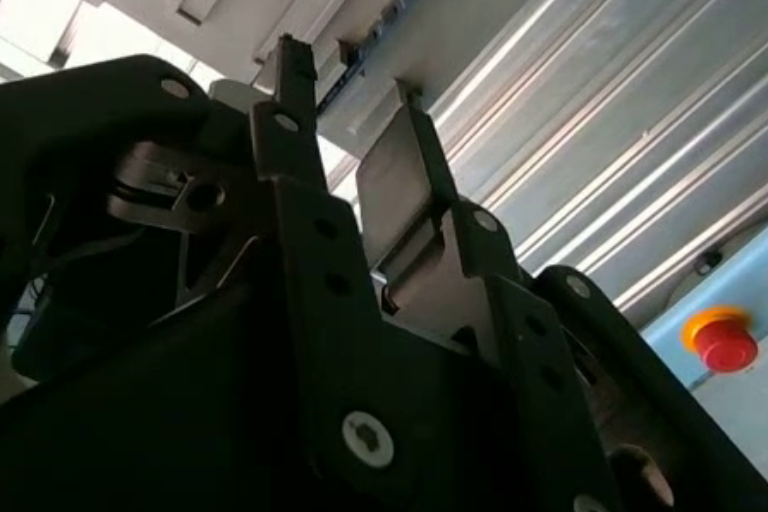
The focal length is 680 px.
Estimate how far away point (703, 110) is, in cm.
34.9
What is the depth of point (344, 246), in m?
0.093
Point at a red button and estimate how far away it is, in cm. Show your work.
Position in the image: (724, 344)
Endpoints: (710, 323), (742, 370)
Size in the image = √((742 - 710)² + (370 - 323)²) = 57 px
Real size ≈ 2.9 cm
Depth = focal length · real size / size in the image = 680 · 2.9 / 57 = 34.6 cm
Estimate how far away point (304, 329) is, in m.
0.076
